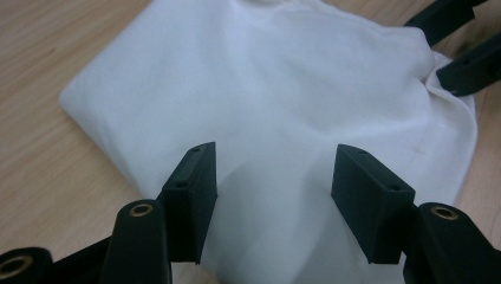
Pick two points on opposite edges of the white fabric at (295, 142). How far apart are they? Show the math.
True size ≈ 19.3 cm
Opposite edges: (96, 142), (474, 142)
Apparent size = 474 − 96 = 378 px
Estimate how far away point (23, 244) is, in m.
0.12
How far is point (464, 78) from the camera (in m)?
0.13
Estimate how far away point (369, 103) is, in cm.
13.6
